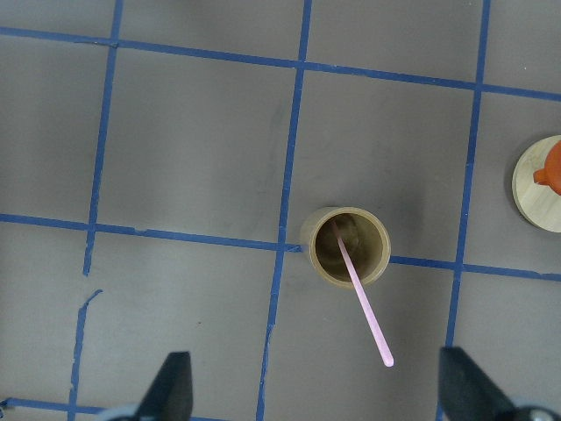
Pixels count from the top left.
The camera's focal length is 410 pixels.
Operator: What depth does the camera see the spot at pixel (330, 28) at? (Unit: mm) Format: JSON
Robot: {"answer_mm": 526}
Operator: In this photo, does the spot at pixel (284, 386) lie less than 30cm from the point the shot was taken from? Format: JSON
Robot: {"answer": false}
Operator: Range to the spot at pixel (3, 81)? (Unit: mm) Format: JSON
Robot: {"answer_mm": 517}
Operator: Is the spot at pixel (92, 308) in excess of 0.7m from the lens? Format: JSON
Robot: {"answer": false}
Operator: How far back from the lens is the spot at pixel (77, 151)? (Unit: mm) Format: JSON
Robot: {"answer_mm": 521}
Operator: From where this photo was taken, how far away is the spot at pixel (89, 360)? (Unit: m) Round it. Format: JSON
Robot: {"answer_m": 0.53}
